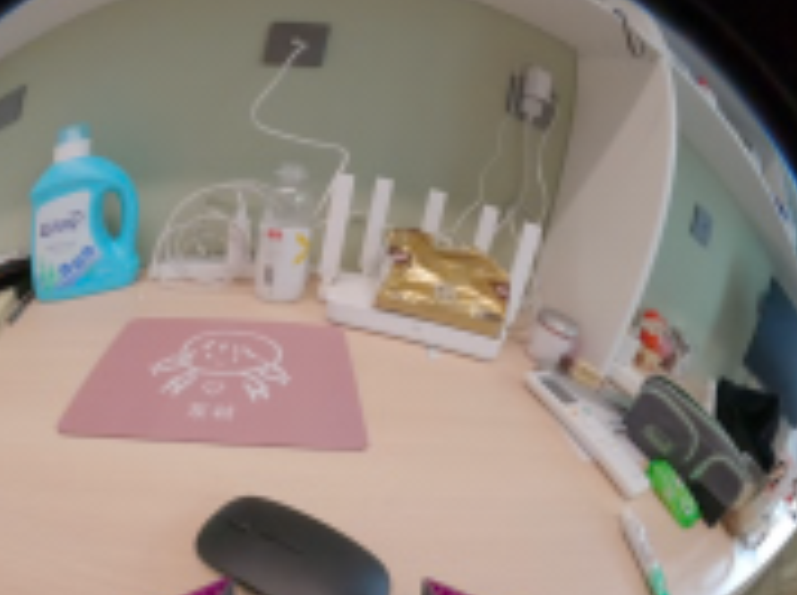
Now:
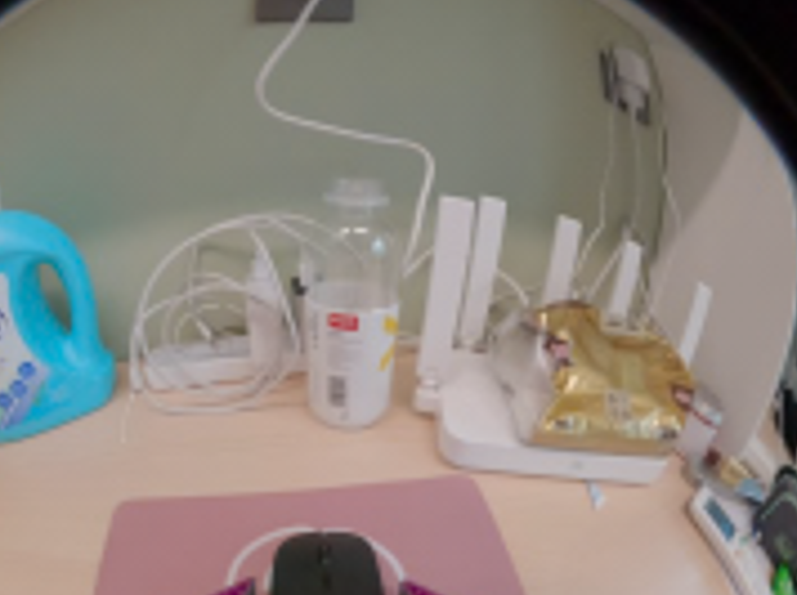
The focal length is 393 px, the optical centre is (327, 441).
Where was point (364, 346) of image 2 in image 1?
[285, 249]
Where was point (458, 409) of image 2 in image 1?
[340, 292]
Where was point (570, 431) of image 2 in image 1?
[404, 300]
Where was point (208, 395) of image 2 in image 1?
[196, 284]
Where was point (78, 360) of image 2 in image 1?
[120, 252]
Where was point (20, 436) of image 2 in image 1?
[67, 295]
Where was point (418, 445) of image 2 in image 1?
[315, 314]
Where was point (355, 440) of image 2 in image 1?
[277, 308]
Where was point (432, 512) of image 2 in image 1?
[309, 336]
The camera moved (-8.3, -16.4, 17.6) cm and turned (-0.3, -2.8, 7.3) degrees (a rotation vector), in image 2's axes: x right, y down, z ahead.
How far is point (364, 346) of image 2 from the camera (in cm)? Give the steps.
Match in image 1: (285, 249)
Lens distortion: too large to triangulate
Depth ≈ 25.5 cm
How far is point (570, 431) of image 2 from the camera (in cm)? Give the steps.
Match in image 1: (404, 300)
Lens distortion: too large to triangulate
Depth ≈ 23.5 cm
